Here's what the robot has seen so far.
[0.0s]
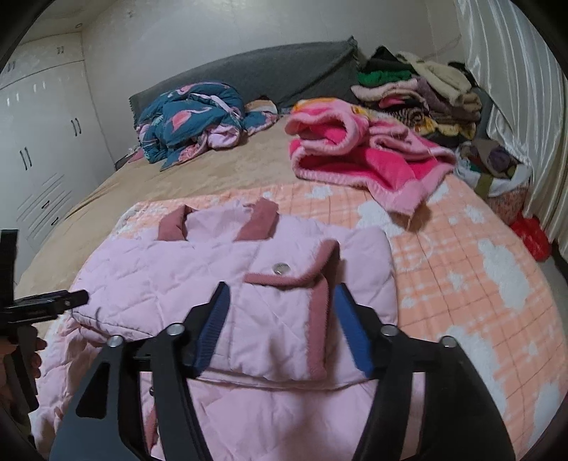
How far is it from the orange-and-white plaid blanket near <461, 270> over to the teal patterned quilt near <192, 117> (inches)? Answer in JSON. {"estimate_in": 46.4}
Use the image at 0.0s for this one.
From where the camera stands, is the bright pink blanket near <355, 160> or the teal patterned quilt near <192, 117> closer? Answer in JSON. {"estimate": "bright pink blanket"}
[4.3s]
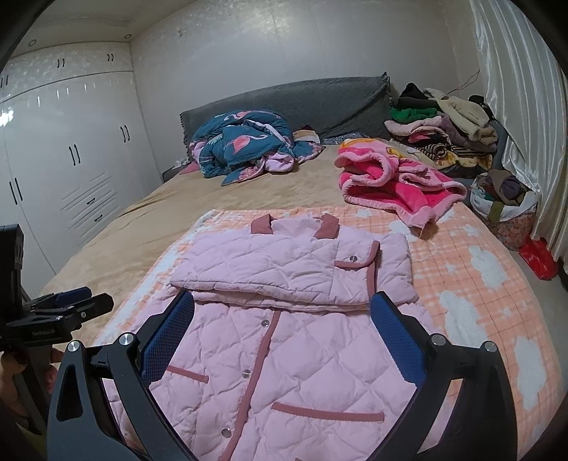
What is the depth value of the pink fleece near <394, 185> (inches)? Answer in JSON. {"estimate_in": 26.4}
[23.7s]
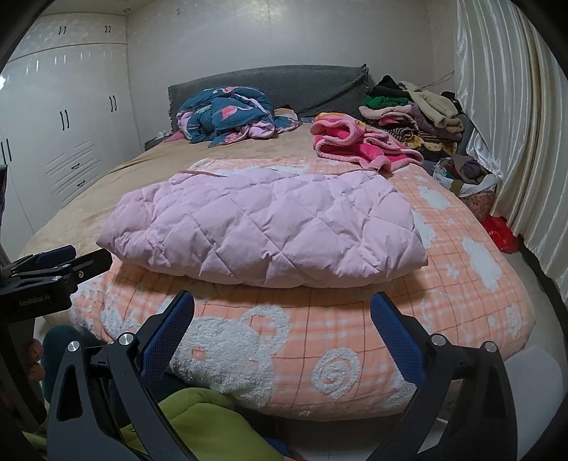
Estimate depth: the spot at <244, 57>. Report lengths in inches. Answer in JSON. {"estimate_in": 71.1}
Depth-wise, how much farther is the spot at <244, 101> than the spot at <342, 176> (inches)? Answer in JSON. {"estimate_in": 39.0}
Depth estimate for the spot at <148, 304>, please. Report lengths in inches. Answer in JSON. {"estimate_in": 12.3}
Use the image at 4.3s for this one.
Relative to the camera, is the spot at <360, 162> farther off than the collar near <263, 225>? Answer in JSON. {"estimate": true}
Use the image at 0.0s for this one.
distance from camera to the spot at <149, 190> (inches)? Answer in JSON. {"estimate_in": 29.2}
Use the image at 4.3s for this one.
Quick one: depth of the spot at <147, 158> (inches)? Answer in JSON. {"estimate_in": 95.0}
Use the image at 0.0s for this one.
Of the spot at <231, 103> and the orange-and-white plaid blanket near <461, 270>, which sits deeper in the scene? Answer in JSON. {"estimate": "spot at <231, 103>"}
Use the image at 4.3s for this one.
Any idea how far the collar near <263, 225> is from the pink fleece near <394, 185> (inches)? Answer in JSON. {"estimate_in": 18.5}
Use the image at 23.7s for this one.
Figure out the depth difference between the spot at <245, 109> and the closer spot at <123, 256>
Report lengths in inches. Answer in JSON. {"estimate_in": 38.8}
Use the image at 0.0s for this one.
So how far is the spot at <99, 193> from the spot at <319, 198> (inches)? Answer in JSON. {"estimate_in": 52.8}
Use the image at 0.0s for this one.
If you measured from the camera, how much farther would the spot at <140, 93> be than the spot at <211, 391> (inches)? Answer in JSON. {"estimate_in": 53.3}
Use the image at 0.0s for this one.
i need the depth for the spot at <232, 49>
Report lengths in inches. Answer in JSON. {"estimate_in": 56.1}
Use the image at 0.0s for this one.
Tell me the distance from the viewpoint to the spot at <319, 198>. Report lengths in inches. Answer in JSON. {"estimate_in": 18.2}
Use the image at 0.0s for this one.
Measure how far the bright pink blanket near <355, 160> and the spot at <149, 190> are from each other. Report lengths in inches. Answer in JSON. {"estimate_in": 29.6}
